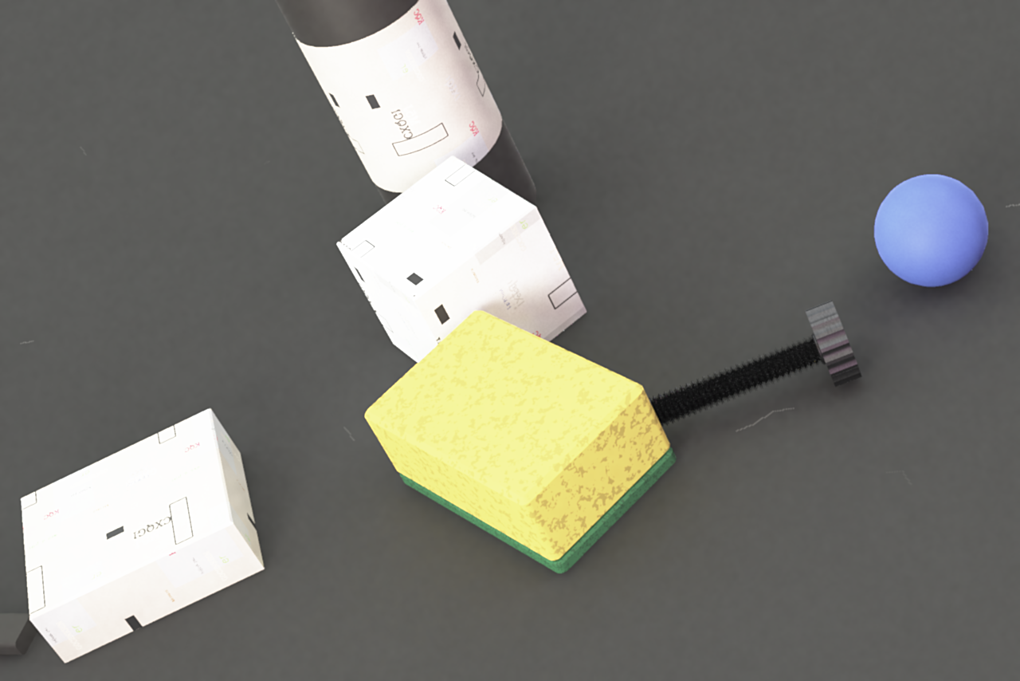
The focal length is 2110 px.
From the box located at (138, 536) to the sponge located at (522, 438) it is 15.9cm.
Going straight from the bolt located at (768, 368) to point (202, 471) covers 21.9cm.
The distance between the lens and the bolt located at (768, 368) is 74.0cm.
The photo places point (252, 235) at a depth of 95.6cm.
